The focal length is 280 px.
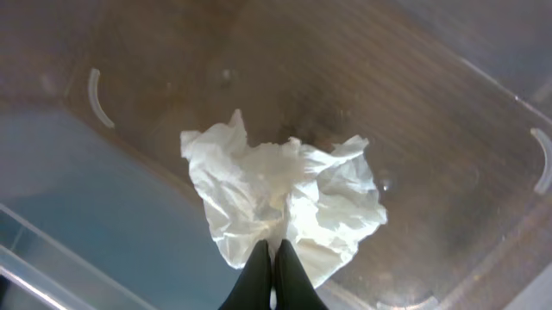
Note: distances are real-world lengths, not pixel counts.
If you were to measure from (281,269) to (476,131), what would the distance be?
158 millimetres

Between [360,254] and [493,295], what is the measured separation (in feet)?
0.296

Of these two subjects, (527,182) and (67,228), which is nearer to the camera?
(527,182)

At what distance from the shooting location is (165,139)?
189 millimetres

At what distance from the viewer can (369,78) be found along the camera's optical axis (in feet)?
0.556

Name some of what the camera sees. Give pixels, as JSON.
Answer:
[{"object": "crumpled white tissue", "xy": [285, 189]}]

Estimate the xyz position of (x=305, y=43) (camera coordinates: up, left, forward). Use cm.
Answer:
(6.9, -1.7, 17.0)

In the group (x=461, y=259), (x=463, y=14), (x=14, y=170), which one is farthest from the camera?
(x=14, y=170)

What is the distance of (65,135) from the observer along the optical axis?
0.638 ft

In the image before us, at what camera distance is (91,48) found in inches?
7.26

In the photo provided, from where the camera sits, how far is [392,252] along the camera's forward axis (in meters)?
0.184

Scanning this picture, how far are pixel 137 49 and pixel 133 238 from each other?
131 mm

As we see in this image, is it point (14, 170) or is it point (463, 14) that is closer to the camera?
point (463, 14)

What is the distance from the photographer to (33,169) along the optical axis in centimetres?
20.1

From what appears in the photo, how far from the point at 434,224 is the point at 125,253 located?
21.5 cm

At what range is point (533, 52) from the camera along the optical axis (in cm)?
15.7

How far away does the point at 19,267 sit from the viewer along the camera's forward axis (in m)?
0.215

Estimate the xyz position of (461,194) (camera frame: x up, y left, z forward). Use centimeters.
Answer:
(-2.4, -11.5, 17.3)
